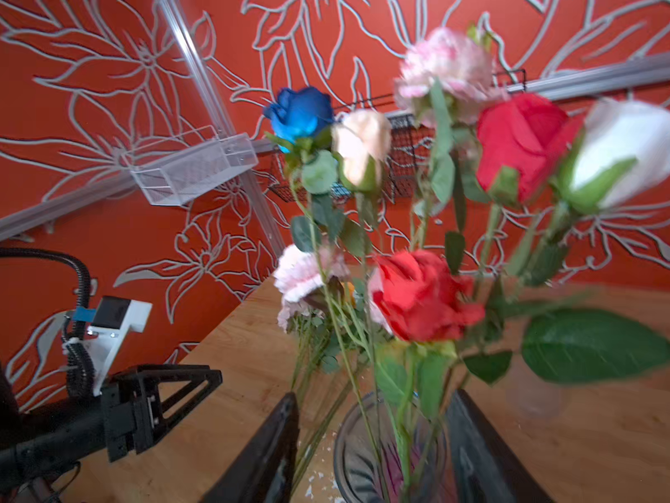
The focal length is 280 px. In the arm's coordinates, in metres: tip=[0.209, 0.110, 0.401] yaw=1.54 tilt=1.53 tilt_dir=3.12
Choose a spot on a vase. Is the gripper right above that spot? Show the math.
Vase: at (357, 477)
Spot straight below the gripper: below the picture
Error right in the picture ≈ -0.065 m
Error up in the picture ≈ 0.066 m
Picture right, in the arm's axes = (cos(yaw), sin(yaw)) = (cos(1.54), sin(1.54)) = (0.031, 1.000)
Picture up, in the arm's axes = (-sin(yaw), cos(yaw)) = (-1.000, 0.031)
Move = error right × picture right + error up × picture up = -0.065 × (0.031, 1.000) + 0.066 × (-1.000, 0.031) = (-0.068, -0.063) m
Target = tip + move = (0.209, 0.110) + (-0.068, -0.063) = (0.141, 0.047) m
Distance to move = √((-0.068)² + (-0.063)²) = 0.093 m
Lined up (within 0.02 m)? 0.093 ≥ 0.02, so no
